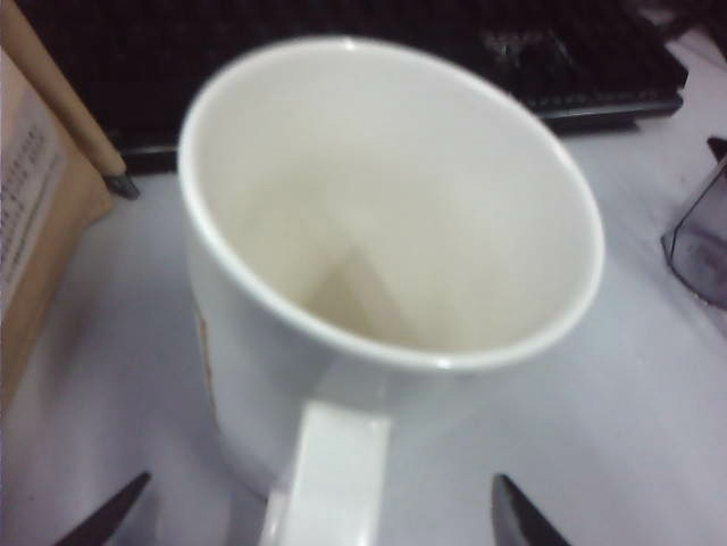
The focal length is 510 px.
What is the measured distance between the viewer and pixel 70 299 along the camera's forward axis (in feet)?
0.652

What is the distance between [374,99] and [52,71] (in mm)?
134

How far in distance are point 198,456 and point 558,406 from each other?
0.146m

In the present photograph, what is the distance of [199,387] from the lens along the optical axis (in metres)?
0.190

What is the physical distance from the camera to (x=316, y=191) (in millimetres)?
140

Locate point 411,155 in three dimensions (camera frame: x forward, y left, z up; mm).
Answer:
(135, -10, 31)

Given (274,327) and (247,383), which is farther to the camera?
(247,383)

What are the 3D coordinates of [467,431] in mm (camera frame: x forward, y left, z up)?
(204, -37, -62)

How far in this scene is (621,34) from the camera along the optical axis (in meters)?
0.353

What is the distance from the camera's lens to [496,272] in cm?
12.7

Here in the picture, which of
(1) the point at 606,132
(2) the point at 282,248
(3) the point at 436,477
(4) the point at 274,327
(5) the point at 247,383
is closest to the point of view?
(4) the point at 274,327

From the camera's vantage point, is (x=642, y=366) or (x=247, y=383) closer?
(x=247, y=383)

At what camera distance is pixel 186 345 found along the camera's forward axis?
0.198 meters

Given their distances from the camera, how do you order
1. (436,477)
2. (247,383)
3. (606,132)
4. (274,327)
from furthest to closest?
(606,132) > (436,477) > (247,383) > (274,327)

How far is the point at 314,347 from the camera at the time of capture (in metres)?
0.077

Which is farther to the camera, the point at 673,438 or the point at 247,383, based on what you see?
the point at 673,438

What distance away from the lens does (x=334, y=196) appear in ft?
0.472

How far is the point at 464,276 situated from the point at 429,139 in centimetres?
3.7

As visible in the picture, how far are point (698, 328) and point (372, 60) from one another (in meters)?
0.238

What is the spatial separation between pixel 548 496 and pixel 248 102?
0.576 ft

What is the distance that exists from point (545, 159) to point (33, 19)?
0.785 feet

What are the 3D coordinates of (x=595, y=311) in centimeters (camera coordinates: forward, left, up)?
(25.9, -11.1, -1.8)

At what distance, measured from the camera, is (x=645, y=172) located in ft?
1.121
